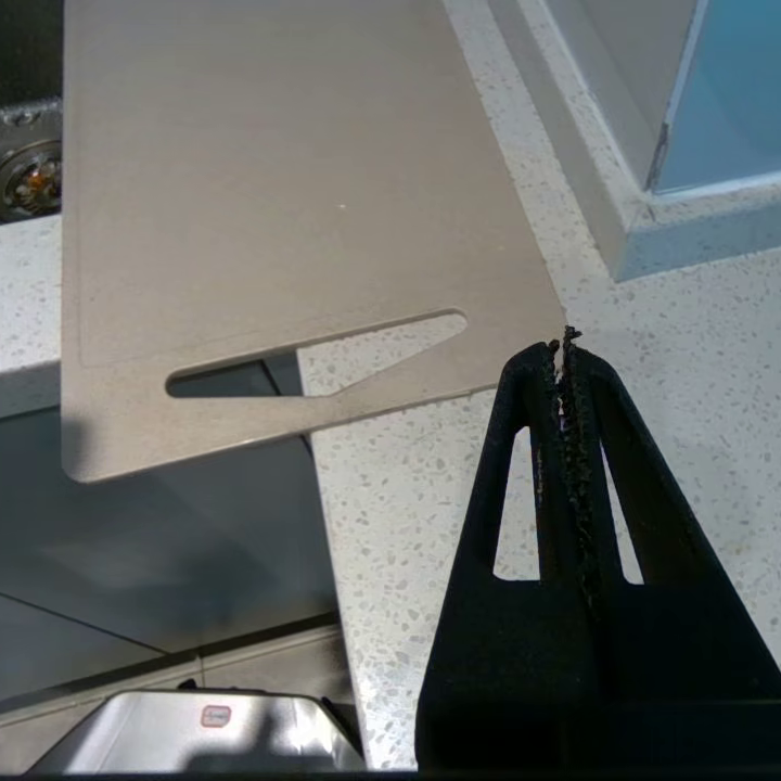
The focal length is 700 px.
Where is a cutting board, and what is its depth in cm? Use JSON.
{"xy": [271, 194], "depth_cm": 40.0}
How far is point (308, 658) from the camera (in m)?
1.157
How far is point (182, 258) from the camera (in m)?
0.381
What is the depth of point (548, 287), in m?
0.371
